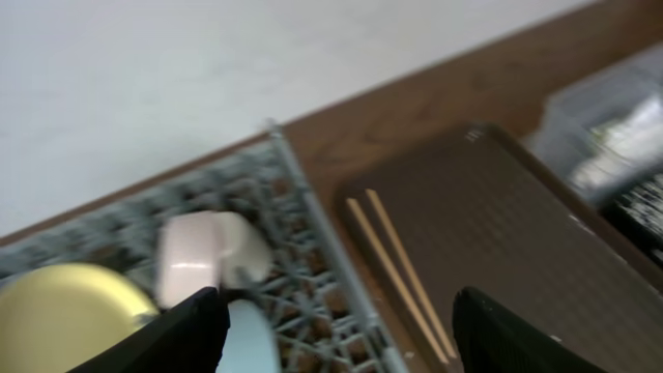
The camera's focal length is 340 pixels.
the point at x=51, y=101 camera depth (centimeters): 40
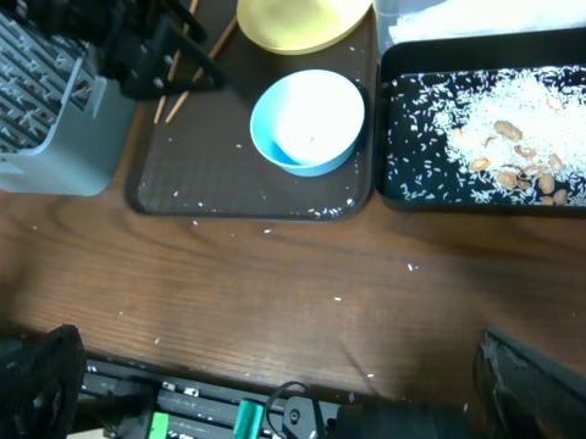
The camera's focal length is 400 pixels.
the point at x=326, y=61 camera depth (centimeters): 49
